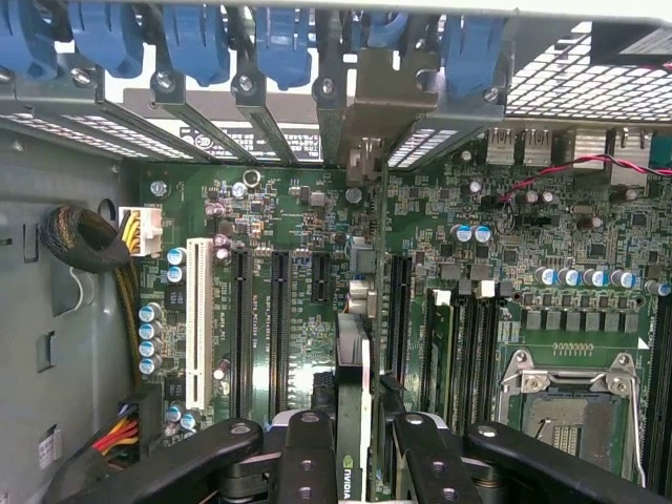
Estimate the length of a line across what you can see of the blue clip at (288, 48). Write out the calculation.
True span ≈ 1.1 cm
Edge pixels: (257, 50), (308, 47)
Span in pixels = √((308 - 257)² + (50 - 47)²) = 51 px
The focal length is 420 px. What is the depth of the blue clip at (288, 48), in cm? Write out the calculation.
Depth = focal length · true span / span in pixels = 420 · 1.1 / 51 = 9.1 cm
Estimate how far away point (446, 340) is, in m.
0.22
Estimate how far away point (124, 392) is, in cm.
21.3
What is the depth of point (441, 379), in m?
0.22
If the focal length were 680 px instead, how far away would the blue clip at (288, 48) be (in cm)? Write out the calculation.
Depth = focal length · true span / span in pixels = 680 · 1.1 / 51 = 14.7 cm
